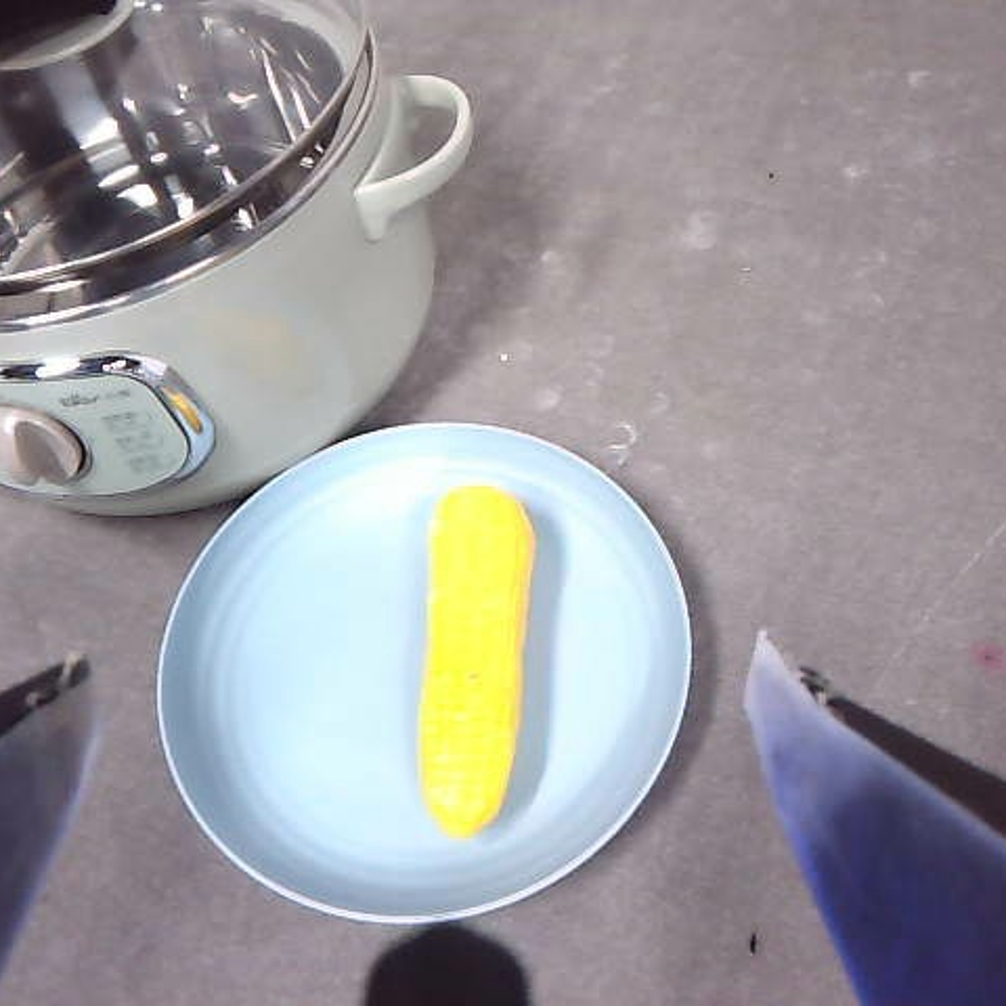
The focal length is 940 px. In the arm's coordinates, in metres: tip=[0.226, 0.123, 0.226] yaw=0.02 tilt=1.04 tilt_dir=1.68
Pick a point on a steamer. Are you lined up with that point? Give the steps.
Steamer: pixel (311, 338)
Spot straight below the gripper: (519, 991)
Error right in the picture: about -0.065 m
Error up in the picture: about 0.214 m
Picture right, in the arm's axes = (cos(yaw), sin(yaw)) = (cos(0.02), sin(0.02)) = (1.000, 0.020)
Picture up, in the arm's axes = (-sin(yaw), cos(yaw)) = (-0.020, 1.000)
Move = error right * picture right + error up * picture up = -0.065 * (1.000, 0.020) + 0.214 * (-0.020, 1.000) = (-0.069, 0.213) m
New position = tip + move = (0.226, 0.123) + (-0.069, 0.213) = (0.157, 0.336) m
Length of the move = sqrt((-0.069)^2 + 0.213^2) = 0.224 m
Lined up (within 0.02 m)? 0.224 >= 0.02, so no
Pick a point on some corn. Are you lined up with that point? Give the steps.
Corn: pixel (478, 652)
Spot straight below the gripper: (519, 991)
Error right in the picture: about -0.007 m
Error up in the picture: about 0.098 m
Picture right, in the arm's axes = (cos(yaw), sin(yaw)) = (cos(0.02), sin(0.02)) = (1.000, 0.020)
Picture up, in the arm's axes = (-sin(yaw), cos(yaw)) = (-0.020, 1.000)
Move = error right * picture right + error up * picture up = -0.007 * (1.000, 0.020) + 0.098 * (-0.020, 1.000) = (-0.009, 0.098) m
New position = tip + move = (0.226, 0.123) + (-0.009, 0.098) = (0.217, 0.221) m
Length of the move = sqrt((-0.009)^2 + 0.098^2) = 0.098 m
Lined up (within 0.02 m)? 0.098 >= 0.02, so no
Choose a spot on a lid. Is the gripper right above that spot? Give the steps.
Lid: pixel (164, 124)
Spot straight below the gripper: (519, 991)
Error right in the picture: about -0.156 m
Error up in the picture: about 0.388 m
Picture right, in the arm's axes = (cos(yaw), sin(yaw)) = (cos(0.02), sin(0.02)) = (1.000, 0.020)
Picture up, in the arm's axes = (-sin(yaw), cos(yaw)) = (-0.020, 1.000)
Move = error right * picture right + error up * picture up = -0.156 * (1.000, 0.020) + 0.388 * (-0.020, 1.000) = (-0.164, 0.385) m
New position = tip + move = (0.226, 0.123) + (-0.164, 0.385) = (0.062, 0.508) m
Length of the move = sqrt((-0.164)^2 + 0.385^2) = 0.418 m
Lined up (within 0.02 m)? 0.418 >= 0.02, so no
